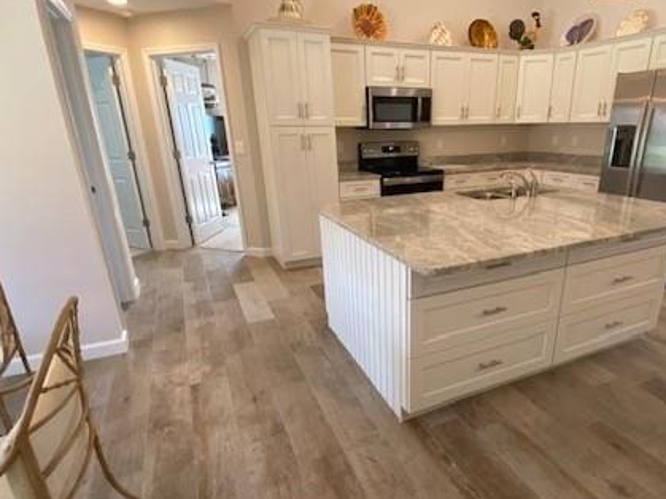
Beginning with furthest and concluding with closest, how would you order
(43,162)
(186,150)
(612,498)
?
(186,150), (43,162), (612,498)

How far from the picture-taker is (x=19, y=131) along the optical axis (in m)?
2.46

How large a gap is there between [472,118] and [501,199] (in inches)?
102

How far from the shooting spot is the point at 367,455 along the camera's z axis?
1.76 m

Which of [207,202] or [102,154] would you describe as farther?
[207,202]

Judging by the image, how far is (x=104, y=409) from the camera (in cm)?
230

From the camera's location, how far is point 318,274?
4.13 m

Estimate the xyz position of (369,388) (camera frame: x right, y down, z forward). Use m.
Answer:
(0.22, 0.78, 2.23)

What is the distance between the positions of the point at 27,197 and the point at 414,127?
3.57 m

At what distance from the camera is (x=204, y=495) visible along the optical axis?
66.1 inches

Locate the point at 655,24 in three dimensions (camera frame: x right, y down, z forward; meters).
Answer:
(3.26, -2.26, 3.81)

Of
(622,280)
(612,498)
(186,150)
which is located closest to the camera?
(612,498)

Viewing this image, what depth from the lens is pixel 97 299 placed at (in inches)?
109

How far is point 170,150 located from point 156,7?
1354mm

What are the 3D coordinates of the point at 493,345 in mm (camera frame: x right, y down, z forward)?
(799, 478, 1894)

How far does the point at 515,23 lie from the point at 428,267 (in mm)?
4878

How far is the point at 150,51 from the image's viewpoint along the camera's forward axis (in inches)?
184

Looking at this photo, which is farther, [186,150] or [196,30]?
[186,150]

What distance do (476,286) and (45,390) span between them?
150 centimetres

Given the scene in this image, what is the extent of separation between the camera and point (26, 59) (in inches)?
94.4

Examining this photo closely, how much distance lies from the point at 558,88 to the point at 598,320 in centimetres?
346

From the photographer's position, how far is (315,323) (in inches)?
120
